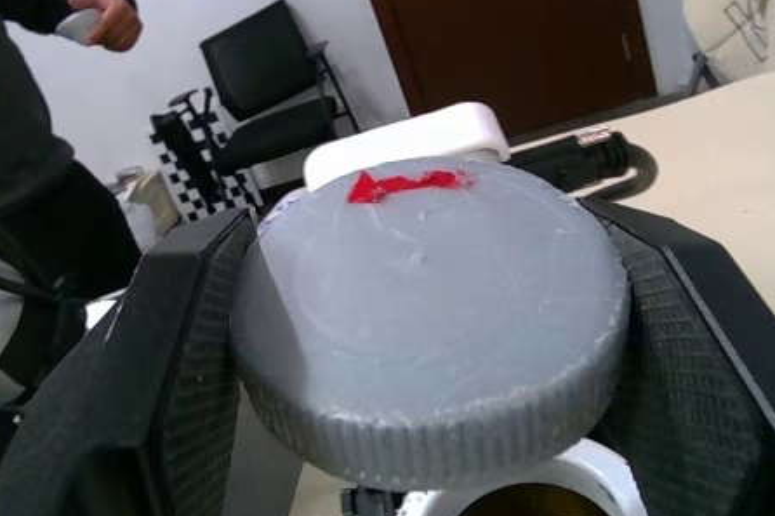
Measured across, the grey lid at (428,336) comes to 4.4 cm.
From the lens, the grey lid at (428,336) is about 7.4 cm away.
